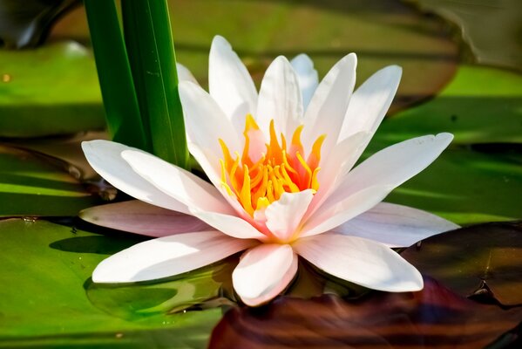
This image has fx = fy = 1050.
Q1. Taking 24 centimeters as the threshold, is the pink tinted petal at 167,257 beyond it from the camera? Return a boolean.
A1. true

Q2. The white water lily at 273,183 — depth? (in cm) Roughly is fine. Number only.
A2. 34

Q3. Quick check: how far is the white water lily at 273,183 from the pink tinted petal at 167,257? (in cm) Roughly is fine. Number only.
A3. 4

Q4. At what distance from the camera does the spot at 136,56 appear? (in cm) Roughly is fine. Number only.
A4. 35

